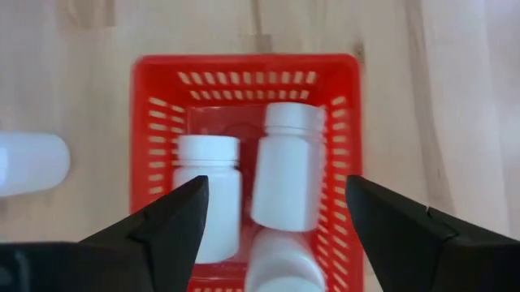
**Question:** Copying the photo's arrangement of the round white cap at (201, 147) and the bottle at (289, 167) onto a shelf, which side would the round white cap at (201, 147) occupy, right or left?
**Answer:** left

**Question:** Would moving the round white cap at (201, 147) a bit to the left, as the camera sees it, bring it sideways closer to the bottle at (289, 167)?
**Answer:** no

